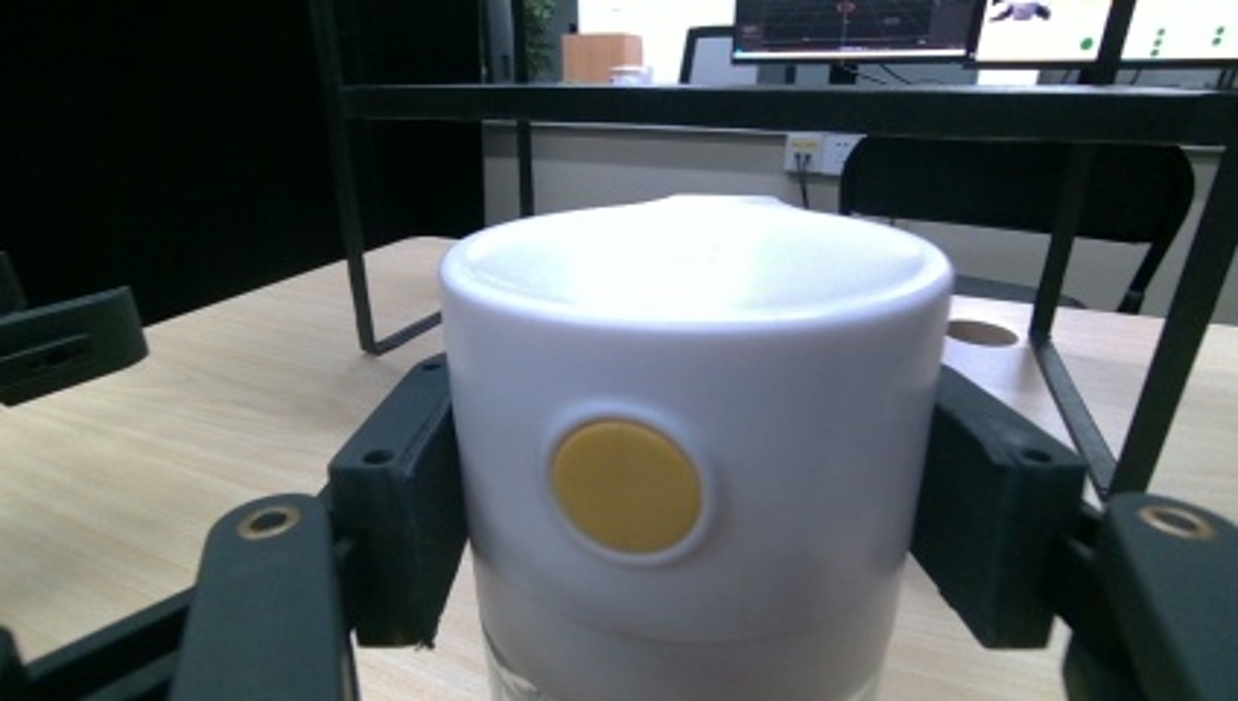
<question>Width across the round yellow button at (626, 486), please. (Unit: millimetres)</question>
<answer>The physical width of the round yellow button at (626, 486) comes out to 15 mm.</answer>
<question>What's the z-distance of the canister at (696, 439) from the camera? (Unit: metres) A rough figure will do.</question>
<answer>From the lens, the canister at (696, 439) is about 0.06 m away.</answer>
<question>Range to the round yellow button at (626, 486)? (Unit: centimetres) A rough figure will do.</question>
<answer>The round yellow button at (626, 486) appears at a camera distance of 6 cm.</answer>
